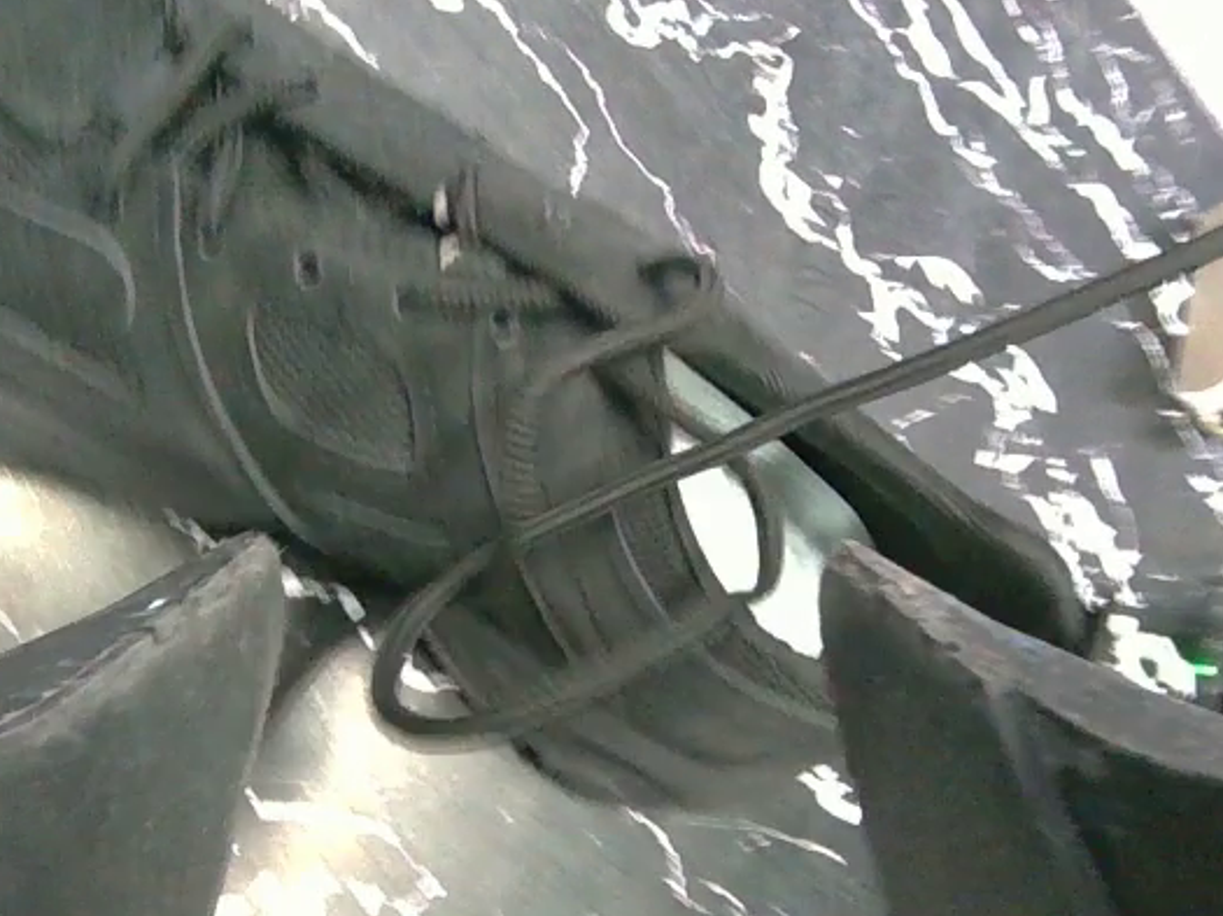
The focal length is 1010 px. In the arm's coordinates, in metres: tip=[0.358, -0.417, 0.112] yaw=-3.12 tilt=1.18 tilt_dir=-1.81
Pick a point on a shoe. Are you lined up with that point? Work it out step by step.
Shoe: at (96, 215)
Going straight down, the gripper lands at: (499, 562)
Gap right in the picture ≈ -0.063 m
Gap up in the picture ≈ 0.047 m
Picture right, in the arm's axes = (cos(yaw), sin(yaw)) = (cos(-3.12), sin(-3.12)) = (-1.000, -0.022)
Picture up, in the arm's axes = (-sin(yaw), cos(yaw)) = (0.022, -1.000)
Move = gap right * picture right + gap up * picture up = -0.063 * (-1.000, -0.022) + 0.047 * (0.022, -1.000) = (0.064, -0.046) m
Goal = tip + move = (0.358, -0.417) + (0.064, -0.046) = (0.422, -0.463) m
Distance to move = sqrt(0.064^2 + (-0.046)^2) = 0.079 m
Lined up (within 0.02 m)? 0.079 >= 0.02, so no
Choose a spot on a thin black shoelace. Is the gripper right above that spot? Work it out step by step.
Thin black shoelace: at (213, 110)
Going straight down, the gripper lands at: (499, 562)
Gap right in the picture ≈ -0.050 m
Gap up in the picture ≈ 0.065 m
Picture right, in the arm's axes = (cos(yaw), sin(yaw)) = (cos(-3.12), sin(-3.12)) = (-1.000, -0.022)
Picture up, in the arm's axes = (-sin(yaw), cos(yaw)) = (0.022, -1.000)
Move = gap right * picture right + gap up * picture up = -0.050 * (-1.000, -0.022) + 0.065 * (0.022, -1.000) = (0.051, -0.064) m
Goal = tip + move = (0.358, -0.417) + (0.051, -0.064) = (0.409, -0.481) m
Distance to move = sqrt(0.051^2 + (-0.064)^2) = 0.082 m
Lined up (within 0.02 m)? 0.082 >= 0.02, so no
